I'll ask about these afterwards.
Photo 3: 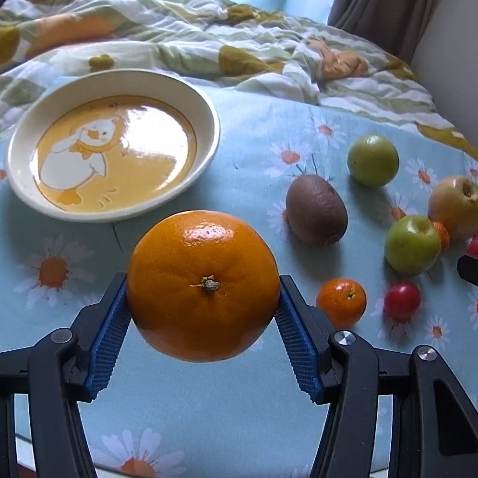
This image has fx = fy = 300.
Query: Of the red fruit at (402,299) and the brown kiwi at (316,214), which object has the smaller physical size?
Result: the red fruit
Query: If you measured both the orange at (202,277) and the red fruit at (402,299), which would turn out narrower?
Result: the red fruit
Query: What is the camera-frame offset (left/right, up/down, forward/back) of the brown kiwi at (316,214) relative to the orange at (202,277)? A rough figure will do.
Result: right 9 cm, then up 1 cm, then forward 13 cm
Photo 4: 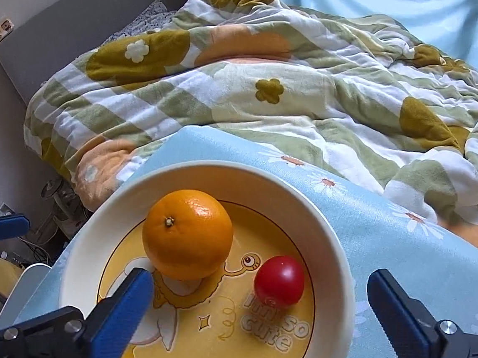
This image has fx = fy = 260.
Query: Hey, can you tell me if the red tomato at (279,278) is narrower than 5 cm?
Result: yes
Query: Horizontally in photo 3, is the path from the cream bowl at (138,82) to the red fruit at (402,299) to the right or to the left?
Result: right
